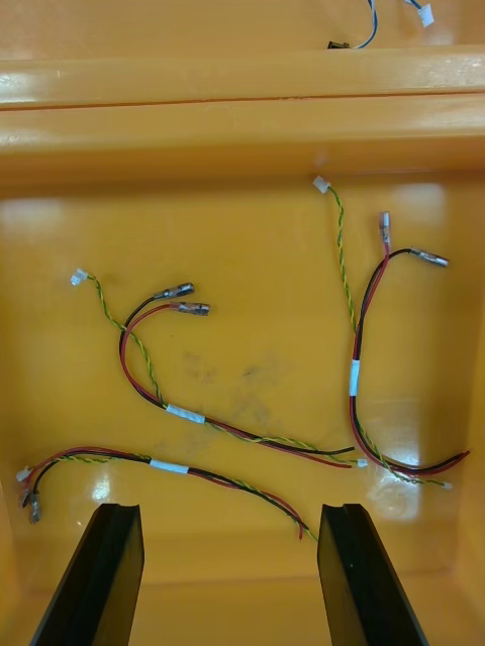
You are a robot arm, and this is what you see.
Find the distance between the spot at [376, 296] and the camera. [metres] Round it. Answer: 0.23
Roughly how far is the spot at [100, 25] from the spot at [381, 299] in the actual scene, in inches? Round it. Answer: 8
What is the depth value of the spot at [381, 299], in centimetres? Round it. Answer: 23
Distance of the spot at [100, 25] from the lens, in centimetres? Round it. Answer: 19
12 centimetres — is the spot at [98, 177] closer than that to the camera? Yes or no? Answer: no
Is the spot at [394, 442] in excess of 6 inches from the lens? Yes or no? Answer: yes
